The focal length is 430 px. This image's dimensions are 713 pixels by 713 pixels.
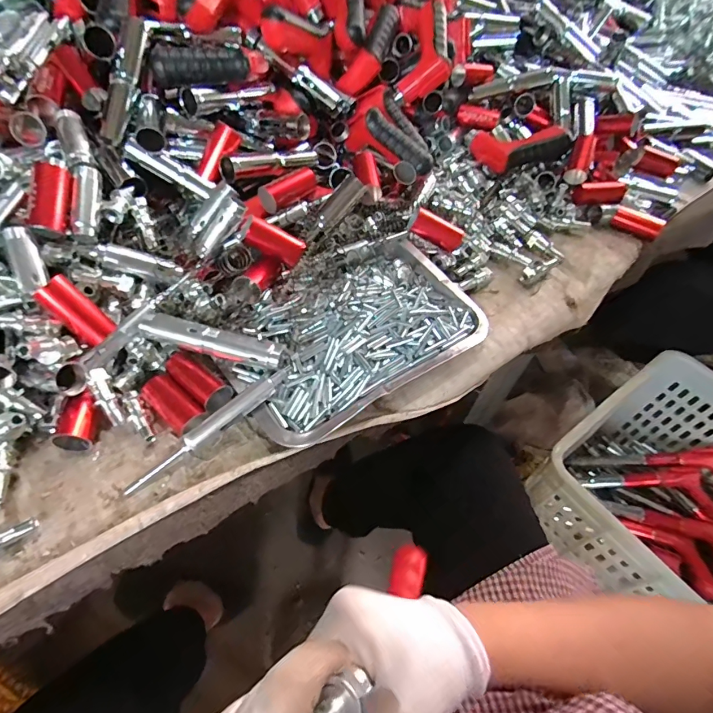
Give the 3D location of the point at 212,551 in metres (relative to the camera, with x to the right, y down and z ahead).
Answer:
(-0.283, 0.382, 0.844)

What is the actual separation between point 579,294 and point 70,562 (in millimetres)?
572

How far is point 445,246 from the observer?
1.682 ft

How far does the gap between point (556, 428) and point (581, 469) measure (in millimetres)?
176

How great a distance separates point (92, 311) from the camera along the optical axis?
14.87 inches

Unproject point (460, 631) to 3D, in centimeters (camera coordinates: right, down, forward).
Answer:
(6.2, 16.5, 25.8)

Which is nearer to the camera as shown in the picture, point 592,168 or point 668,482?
point 592,168

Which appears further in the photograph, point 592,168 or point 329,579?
point 329,579

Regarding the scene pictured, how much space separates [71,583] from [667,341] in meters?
1.182

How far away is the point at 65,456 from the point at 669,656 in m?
0.470

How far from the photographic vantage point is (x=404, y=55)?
2.039ft

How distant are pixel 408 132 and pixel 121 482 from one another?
533 millimetres

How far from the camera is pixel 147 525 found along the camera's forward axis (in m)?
0.334

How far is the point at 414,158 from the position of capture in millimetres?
543

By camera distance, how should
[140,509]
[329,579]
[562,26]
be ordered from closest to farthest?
[140,509], [562,26], [329,579]

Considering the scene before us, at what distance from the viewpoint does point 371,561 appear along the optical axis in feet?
2.864

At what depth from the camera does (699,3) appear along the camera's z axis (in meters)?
0.926

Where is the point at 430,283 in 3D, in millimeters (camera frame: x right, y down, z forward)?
(83, -82, 484)

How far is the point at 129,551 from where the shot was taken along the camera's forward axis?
329 millimetres

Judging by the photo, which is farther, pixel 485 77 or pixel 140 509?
pixel 485 77

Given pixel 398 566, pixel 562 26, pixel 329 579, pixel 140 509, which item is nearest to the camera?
pixel 140 509

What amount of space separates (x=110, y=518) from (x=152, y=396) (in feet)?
0.343

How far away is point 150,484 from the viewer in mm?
359
